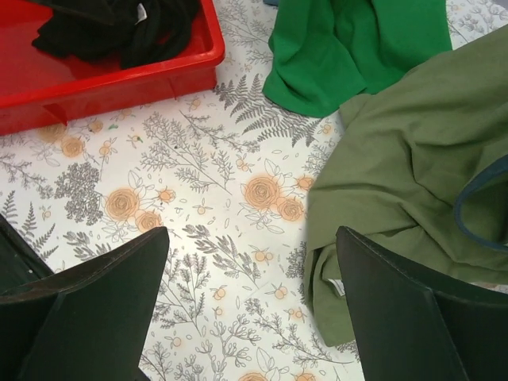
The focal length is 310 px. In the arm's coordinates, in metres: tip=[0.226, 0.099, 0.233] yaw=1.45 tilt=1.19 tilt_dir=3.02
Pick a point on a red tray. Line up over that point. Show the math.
Red tray: at (46, 90)
Where the gripper would land: (251, 270)
Error right in the picture ≈ -0.224 m
Error up in the picture ≈ 0.181 m
Picture right, in the arm's axes = (cos(yaw), sin(yaw)) = (cos(1.45), sin(1.45)) = (0.121, 0.993)
Picture up, in the arm's axes = (-sin(yaw), cos(yaw)) = (-0.993, 0.121)
Move = error right × picture right + error up × picture up = -0.224 × (0.121, 0.993) + 0.181 × (-0.993, 0.121) = (-0.207, -0.201) m
Target = tip + move = (0.226, 0.099) + (-0.207, -0.201) = (0.019, -0.102) m
Length of the move = √((-0.207)² + (-0.201)²) = 0.289 m
Lined up already (within 0.02 m)? 0.289 ≥ 0.02, so no
